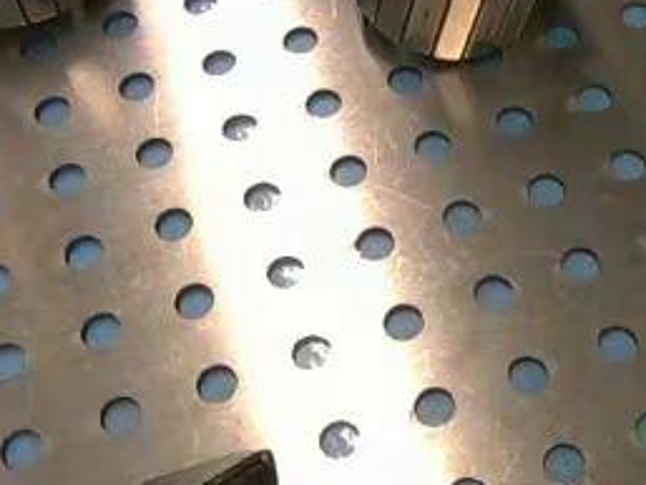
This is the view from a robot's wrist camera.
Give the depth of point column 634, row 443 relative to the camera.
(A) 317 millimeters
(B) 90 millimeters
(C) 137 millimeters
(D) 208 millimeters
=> C
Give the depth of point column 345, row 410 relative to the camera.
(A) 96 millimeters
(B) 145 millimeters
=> B
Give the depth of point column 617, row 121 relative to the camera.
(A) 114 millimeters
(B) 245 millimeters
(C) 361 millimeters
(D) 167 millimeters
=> D
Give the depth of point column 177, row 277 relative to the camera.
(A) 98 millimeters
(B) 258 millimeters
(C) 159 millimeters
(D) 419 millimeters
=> C
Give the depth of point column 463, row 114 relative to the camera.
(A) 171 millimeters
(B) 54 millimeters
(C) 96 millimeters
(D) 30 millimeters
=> A
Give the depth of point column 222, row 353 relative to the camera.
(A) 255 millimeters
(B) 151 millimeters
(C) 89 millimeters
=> B
